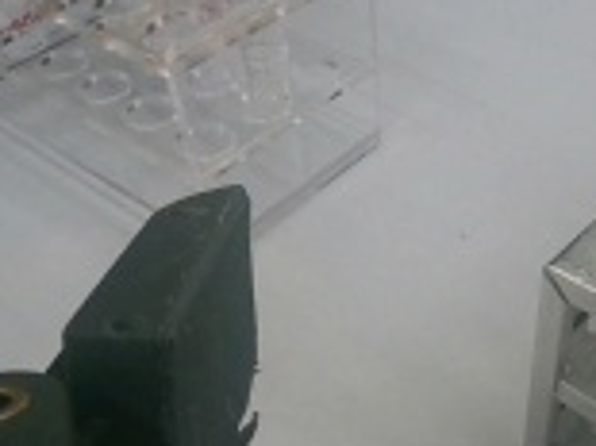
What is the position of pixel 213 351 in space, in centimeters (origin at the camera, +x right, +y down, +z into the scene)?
(-0.9, 1.4, 8.8)

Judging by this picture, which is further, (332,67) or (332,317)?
(332,67)

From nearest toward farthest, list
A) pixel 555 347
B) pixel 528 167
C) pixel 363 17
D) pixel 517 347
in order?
pixel 555 347 < pixel 517 347 < pixel 528 167 < pixel 363 17

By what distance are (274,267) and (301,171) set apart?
4.4 centimetres

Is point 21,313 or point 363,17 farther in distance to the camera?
point 363,17

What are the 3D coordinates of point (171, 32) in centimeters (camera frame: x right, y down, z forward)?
(-3.5, -5.3, 24.3)

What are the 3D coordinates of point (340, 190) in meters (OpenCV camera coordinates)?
(0.015, -0.011, 0.286)

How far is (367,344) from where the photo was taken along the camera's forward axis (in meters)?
0.236

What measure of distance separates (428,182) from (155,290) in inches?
8.33

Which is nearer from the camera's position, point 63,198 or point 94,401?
point 94,401

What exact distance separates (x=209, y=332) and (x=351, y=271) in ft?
0.570

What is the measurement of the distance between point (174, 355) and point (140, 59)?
0.552 ft

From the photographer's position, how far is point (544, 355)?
16.8 cm

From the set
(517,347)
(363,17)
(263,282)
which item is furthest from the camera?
(363,17)

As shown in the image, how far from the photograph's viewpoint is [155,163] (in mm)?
303

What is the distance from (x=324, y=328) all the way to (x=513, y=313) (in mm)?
55

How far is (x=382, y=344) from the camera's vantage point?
235mm

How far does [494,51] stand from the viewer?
0.340 meters

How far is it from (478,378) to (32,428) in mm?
169

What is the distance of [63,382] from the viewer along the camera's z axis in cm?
7.7

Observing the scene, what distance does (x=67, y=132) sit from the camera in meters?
0.325

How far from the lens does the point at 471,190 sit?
0.279 metres

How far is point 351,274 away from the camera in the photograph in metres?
0.256
